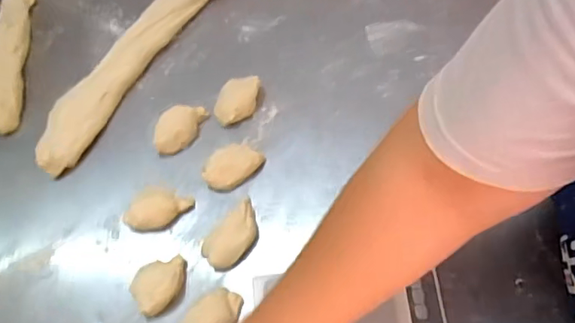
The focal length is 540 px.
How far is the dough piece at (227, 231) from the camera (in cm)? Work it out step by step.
Edges: (255, 213), (208, 264)
True size ~ 7.4 cm
Size in the image = sqrt((255 - 208)**2 + (264 - 213)**2) = 69 px
Depth = focal length * true size / size in the image = 540 * 7.4 / 69 = 57.9 cm
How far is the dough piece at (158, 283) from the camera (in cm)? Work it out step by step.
Edges: (156, 260), (155, 317)
True size ~ 5.9 cm
Size in the image = sqrt((156 - 155)**2 + (317 - 260)**2) = 57 px
Depth = focal length * true size / size in the image = 540 * 5.9 / 57 = 55.9 cm
